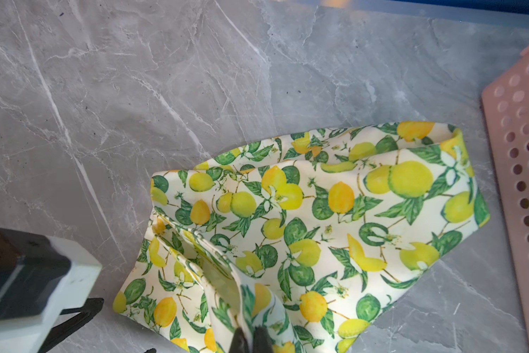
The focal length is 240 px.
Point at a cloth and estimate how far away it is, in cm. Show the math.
Location: (293, 235)
Edge pixels: (121, 313), (482, 198)
Size in pixels = √((482 - 121)² + (313 - 198)²) = 379 px
True size ≈ 31.4 cm
Depth = focal length · true size / size in pixels = 240 · 31.4 / 379 = 19.9 cm
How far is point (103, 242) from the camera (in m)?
0.26
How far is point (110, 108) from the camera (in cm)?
28.4
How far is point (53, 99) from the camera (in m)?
0.29
